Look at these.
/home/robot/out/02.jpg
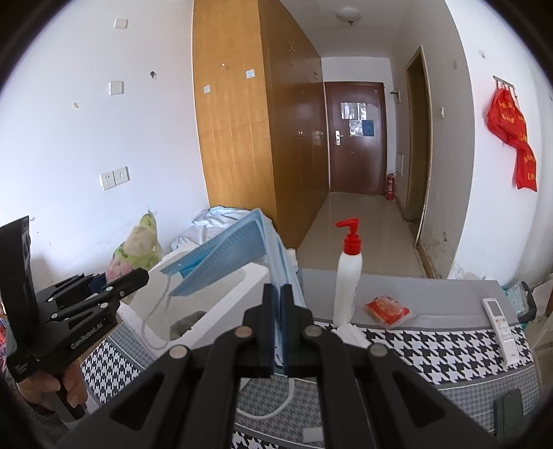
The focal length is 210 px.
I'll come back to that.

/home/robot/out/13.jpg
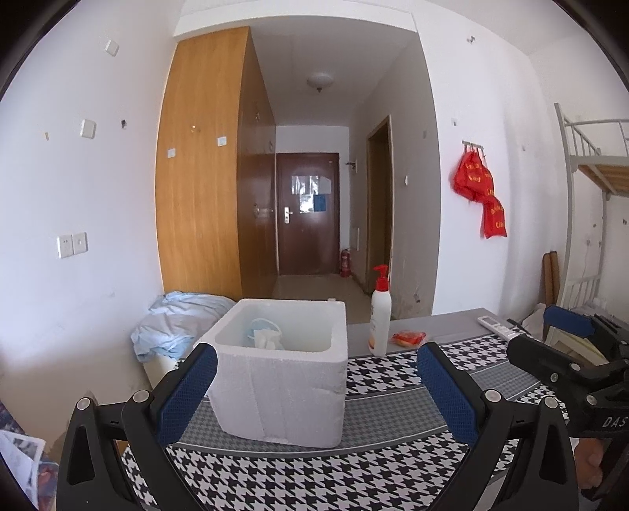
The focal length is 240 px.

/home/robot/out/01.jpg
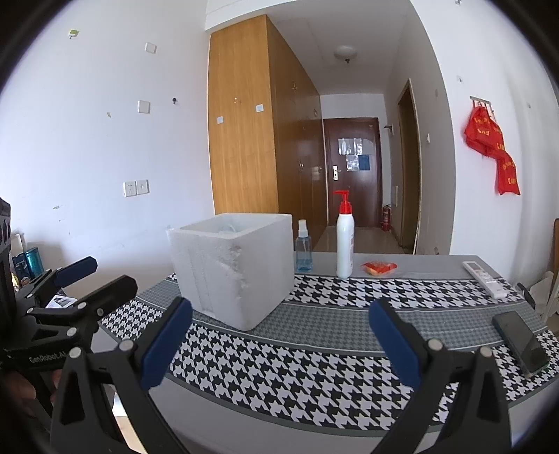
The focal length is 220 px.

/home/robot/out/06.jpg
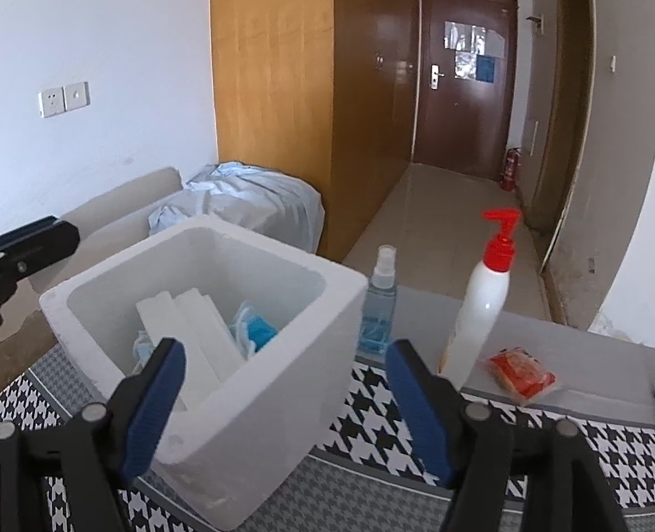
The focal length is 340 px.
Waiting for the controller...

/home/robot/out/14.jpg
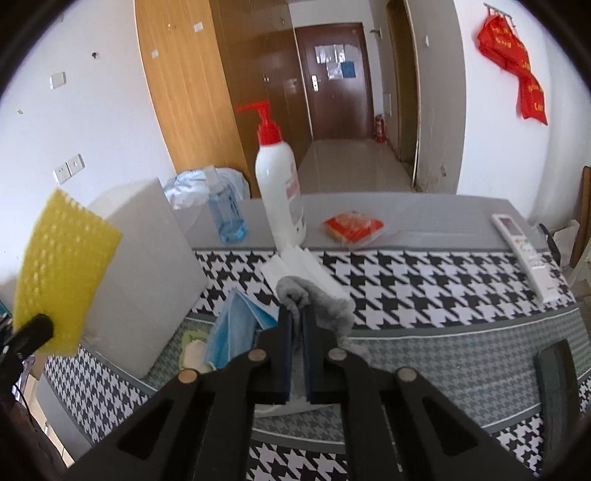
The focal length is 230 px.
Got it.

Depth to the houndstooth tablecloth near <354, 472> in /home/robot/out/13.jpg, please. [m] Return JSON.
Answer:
{"value_m": 0.23}
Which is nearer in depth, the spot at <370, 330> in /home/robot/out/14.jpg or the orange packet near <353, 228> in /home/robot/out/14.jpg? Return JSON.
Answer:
{"value": "spot at <370, 330> in /home/robot/out/14.jpg"}
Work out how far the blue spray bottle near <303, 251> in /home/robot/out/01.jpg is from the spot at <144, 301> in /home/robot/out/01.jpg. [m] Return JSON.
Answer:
{"value_m": 0.40}
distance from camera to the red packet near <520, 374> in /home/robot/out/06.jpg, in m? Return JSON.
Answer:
{"value_m": 0.33}
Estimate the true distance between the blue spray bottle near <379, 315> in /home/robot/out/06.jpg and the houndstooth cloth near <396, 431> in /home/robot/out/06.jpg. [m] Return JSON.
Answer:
{"value_m": 0.13}
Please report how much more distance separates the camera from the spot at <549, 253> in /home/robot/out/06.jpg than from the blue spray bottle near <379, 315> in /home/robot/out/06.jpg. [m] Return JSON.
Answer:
{"value_m": 1.43}
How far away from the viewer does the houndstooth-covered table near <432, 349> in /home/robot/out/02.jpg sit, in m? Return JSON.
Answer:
{"value_m": 0.26}
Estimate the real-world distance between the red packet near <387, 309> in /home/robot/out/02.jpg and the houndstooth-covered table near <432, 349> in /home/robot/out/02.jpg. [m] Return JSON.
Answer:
{"value_m": 0.12}
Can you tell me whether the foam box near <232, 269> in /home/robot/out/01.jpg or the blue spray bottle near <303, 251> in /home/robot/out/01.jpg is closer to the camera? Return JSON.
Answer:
{"value": "foam box"}
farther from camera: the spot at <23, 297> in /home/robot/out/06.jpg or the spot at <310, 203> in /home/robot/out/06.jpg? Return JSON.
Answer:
{"value": "spot at <310, 203> in /home/robot/out/06.jpg"}
